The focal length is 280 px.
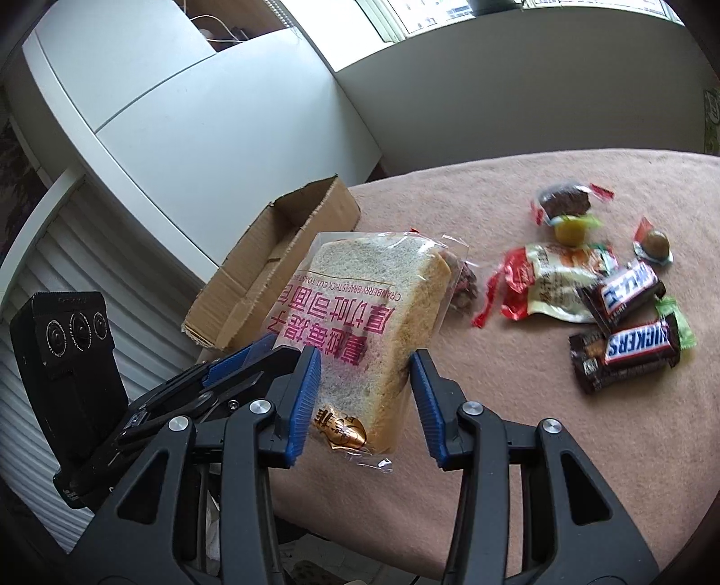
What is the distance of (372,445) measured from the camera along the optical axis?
9.7cm

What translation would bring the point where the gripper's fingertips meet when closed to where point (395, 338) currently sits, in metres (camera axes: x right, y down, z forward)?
(0.013, -0.014, -0.018)

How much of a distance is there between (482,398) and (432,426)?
3.75 inches

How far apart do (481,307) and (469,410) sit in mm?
133

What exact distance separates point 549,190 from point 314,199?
0.311 metres

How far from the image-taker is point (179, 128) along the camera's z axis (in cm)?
34.7

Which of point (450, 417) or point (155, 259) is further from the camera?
point (155, 259)

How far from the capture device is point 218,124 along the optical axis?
40.8 centimetres

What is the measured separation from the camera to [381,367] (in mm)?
108

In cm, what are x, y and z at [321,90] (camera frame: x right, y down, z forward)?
(-10.7, -51.9, 60.7)

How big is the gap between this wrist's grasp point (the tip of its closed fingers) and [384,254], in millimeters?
53

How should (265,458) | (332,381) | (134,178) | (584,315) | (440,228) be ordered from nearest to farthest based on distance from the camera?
(265,458)
(332,381)
(584,315)
(440,228)
(134,178)

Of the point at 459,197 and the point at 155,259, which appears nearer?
the point at 459,197

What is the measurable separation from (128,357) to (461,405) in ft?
1.937

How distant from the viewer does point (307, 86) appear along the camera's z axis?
22.43 inches

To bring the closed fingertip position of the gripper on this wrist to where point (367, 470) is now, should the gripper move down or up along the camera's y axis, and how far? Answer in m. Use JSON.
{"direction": "down", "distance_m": 0.088}

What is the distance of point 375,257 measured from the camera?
0.453ft

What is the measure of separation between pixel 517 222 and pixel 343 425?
0.736 feet

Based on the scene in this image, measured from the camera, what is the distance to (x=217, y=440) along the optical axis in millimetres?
63

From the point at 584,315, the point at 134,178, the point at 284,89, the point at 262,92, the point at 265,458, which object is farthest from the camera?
the point at 284,89

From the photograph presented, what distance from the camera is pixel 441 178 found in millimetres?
327

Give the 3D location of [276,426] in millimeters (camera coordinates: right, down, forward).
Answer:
(-25, 41, 71)

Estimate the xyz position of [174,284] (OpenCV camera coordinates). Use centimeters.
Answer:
(-37.7, 0.0, 46.9)

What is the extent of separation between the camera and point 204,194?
404mm

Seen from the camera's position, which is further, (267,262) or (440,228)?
(267,262)

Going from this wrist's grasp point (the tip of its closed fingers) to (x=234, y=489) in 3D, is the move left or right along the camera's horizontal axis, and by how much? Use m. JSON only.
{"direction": "left", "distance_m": 0.029}

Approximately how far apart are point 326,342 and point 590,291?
0.526 feet
